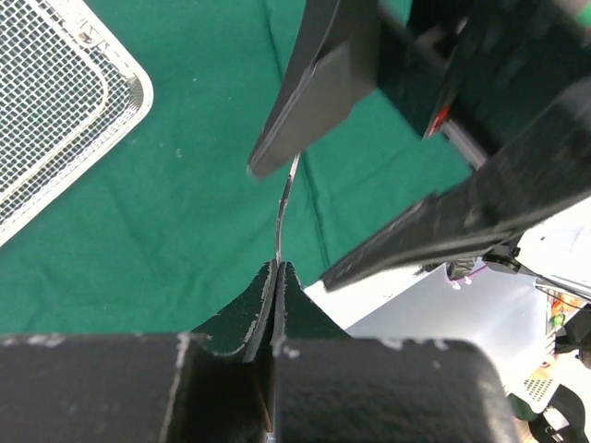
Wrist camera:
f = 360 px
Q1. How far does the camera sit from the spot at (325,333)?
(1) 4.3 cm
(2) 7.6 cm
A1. (2)

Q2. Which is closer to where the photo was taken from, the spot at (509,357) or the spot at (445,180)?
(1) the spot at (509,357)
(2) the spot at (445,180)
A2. (2)

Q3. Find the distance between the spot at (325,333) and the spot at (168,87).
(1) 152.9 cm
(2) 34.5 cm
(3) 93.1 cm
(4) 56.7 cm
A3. (2)

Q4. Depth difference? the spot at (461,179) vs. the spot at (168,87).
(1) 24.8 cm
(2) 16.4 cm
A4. (1)

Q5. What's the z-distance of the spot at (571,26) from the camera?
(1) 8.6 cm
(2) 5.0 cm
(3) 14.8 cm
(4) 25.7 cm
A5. (1)

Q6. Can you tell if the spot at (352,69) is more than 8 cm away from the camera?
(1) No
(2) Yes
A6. (2)

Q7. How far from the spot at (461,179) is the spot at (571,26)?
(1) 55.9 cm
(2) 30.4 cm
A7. (1)

